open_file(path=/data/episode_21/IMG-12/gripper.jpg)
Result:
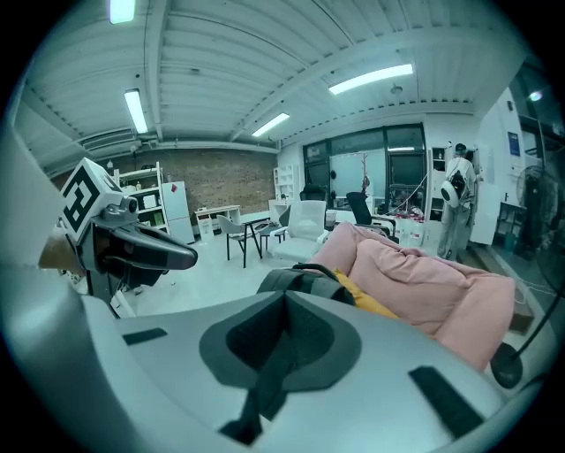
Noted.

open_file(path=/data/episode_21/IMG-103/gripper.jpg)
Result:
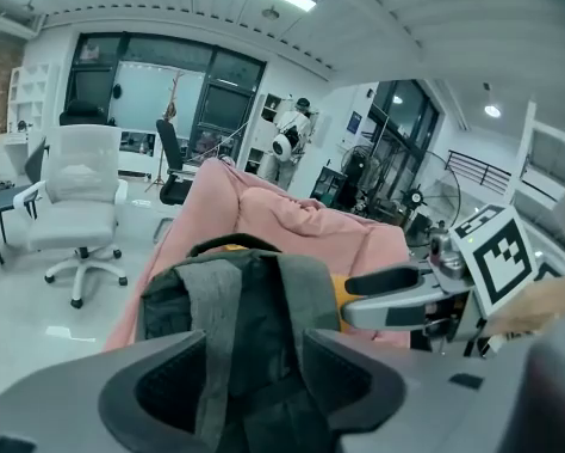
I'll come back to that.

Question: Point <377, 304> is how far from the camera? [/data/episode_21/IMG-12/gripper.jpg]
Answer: 1.0 ft

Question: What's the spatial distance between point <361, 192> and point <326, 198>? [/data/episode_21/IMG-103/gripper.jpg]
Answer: 4.3 ft

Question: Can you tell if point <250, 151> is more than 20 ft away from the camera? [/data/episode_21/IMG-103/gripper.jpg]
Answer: No

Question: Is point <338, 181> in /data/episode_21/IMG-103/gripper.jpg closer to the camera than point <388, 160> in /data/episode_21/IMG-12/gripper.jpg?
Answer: No

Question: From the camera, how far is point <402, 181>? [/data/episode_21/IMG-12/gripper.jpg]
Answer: 8.4 ft

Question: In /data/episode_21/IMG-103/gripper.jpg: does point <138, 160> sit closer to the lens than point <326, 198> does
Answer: Yes

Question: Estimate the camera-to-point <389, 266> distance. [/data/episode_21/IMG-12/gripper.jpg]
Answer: 1.1 ft

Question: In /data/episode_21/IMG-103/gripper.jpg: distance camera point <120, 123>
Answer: 7.8 ft

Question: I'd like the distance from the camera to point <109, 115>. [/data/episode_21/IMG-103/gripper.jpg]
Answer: 7.2 ft

